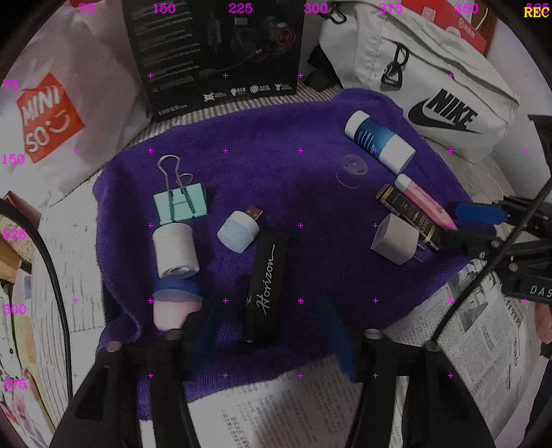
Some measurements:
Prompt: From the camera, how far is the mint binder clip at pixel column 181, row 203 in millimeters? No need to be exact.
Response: ~156 mm

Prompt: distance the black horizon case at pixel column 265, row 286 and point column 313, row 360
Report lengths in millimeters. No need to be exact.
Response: ~58 mm

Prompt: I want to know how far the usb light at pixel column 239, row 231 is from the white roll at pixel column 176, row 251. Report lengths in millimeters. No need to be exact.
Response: ~44 mm

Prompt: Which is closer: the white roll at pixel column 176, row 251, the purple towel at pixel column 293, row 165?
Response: the white roll

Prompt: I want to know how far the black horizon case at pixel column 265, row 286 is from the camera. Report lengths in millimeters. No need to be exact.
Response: ~132 mm

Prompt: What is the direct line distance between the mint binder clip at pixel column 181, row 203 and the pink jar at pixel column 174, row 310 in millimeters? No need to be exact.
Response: ~83 mm

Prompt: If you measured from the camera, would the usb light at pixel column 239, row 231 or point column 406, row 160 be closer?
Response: the usb light at pixel column 239, row 231

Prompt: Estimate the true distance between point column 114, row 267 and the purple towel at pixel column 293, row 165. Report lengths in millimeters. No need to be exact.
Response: ~174 mm

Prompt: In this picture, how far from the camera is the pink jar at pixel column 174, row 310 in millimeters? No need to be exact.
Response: ~118 mm

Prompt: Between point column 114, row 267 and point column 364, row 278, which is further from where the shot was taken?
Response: point column 364, row 278

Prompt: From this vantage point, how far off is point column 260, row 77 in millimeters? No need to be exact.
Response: ~224 mm

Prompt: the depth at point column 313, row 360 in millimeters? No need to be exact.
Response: ~116 mm

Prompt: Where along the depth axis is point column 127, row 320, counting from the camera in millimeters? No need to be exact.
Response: ~107 mm

